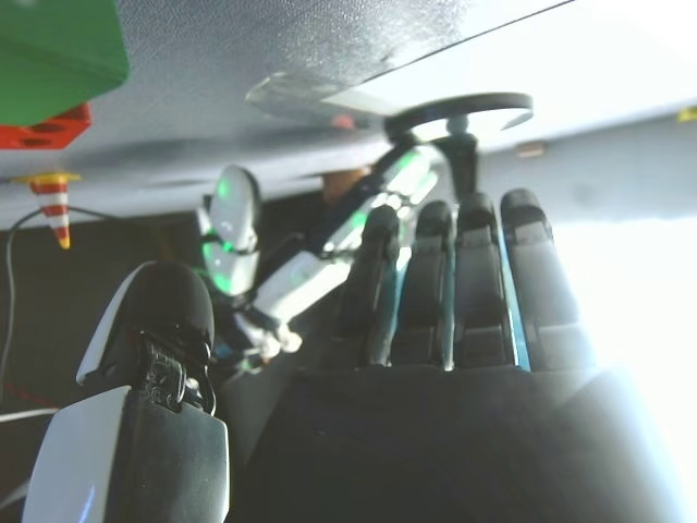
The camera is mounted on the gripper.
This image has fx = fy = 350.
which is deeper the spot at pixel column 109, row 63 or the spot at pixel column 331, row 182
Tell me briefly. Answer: The spot at pixel column 331, row 182, by depth.
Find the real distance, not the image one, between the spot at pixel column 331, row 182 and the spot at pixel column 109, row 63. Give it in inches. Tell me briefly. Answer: It comes to 16.1 inches.
